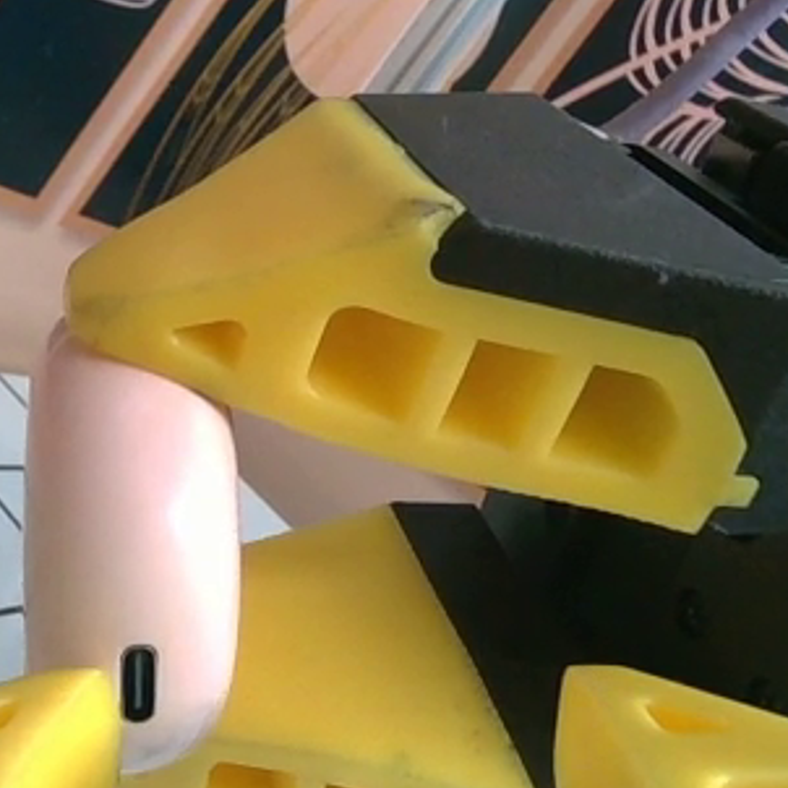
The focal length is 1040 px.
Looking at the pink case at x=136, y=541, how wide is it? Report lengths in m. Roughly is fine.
about 0.02 m
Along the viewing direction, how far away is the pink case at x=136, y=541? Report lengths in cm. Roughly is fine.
about 9 cm
